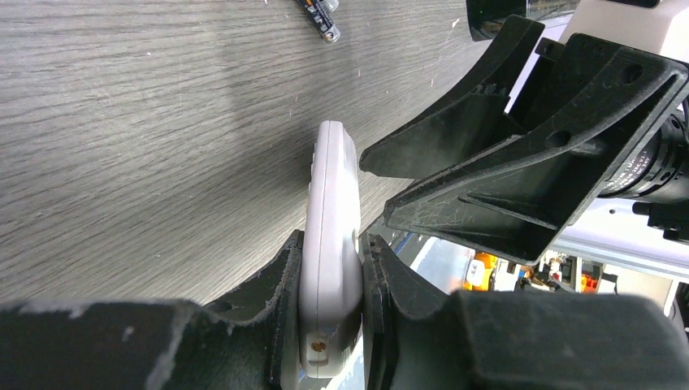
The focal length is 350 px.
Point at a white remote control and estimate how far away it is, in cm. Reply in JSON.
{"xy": [331, 288], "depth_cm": 10.3}
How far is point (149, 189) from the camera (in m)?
0.130
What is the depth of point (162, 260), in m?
0.140
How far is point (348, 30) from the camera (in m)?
0.219
